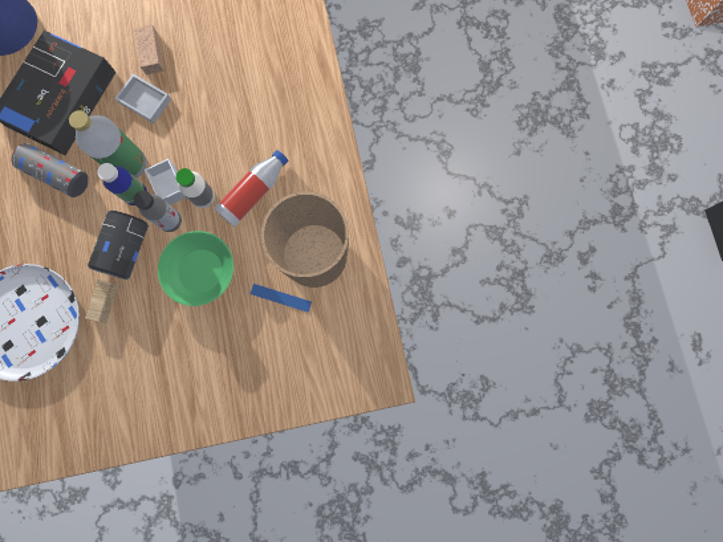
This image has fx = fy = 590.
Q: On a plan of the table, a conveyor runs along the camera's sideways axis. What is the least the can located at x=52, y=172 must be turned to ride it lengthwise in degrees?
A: 27
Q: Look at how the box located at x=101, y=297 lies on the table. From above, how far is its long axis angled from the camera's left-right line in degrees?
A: 77
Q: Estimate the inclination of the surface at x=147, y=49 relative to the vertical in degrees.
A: 89
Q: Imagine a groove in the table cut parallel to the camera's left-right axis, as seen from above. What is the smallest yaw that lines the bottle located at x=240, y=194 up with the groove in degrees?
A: 49
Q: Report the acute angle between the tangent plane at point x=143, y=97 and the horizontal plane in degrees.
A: 0
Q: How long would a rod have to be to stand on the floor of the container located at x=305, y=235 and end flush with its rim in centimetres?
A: 16.3
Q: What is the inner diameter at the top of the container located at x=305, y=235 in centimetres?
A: 12.9
